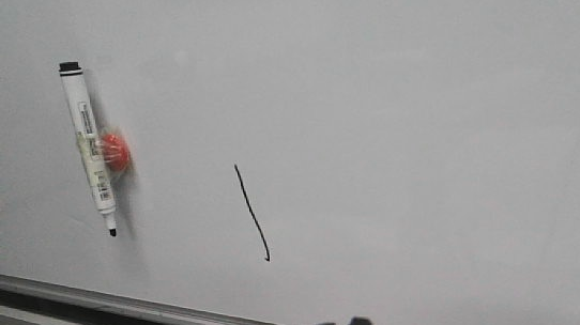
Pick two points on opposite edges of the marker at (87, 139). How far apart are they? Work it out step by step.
True size ≈ 13.5 cm
Opposite edges: (68, 62), (112, 235)
Apparent size = √((112 - 68)² + (235 - 62)²) = 179 px
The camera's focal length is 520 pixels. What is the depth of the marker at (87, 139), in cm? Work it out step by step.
Distance = focal length × true size / apparent size = 520 × 13.5 / 179 = 39.2 cm
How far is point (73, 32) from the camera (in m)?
0.39
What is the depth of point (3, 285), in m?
0.59
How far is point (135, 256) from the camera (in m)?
0.47
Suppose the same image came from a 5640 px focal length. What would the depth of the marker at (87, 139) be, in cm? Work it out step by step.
Distance = focal length × true size / apparent size = 5640 × 13.5 / 179 = 425.4 cm
